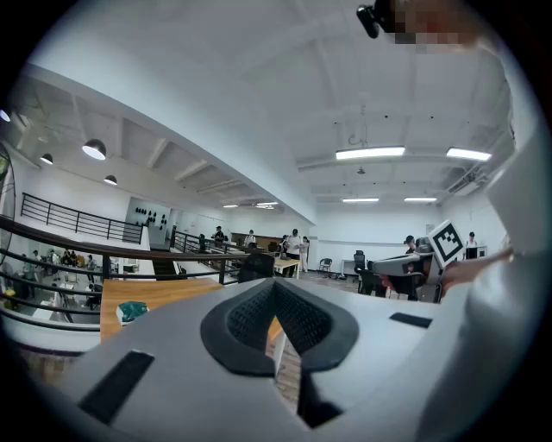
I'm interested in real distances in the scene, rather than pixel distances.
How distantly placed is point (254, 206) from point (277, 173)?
4146mm

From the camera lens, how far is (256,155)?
81.49 inches

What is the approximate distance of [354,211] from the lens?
5257 mm

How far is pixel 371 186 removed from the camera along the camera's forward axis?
13.151 ft

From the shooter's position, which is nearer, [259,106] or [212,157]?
[212,157]

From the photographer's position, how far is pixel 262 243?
22.425ft

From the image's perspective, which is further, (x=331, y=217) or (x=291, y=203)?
(x=331, y=217)

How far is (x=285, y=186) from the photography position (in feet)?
10.004

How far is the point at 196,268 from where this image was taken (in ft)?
13.043

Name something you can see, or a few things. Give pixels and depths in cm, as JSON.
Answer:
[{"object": "table", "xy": [164, 293], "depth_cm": 68.8}]

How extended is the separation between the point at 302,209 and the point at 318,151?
1758mm

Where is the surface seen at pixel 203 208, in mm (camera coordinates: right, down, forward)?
(-4007, -476, 6859)

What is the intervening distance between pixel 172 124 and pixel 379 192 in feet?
19.815

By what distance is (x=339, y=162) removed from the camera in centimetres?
303.9

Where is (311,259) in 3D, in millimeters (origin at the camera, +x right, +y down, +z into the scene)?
(1700, 1912, 5570)

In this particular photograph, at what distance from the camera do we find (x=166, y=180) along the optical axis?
5.196 meters

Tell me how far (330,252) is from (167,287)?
5749mm

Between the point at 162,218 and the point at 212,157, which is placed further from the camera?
the point at 162,218
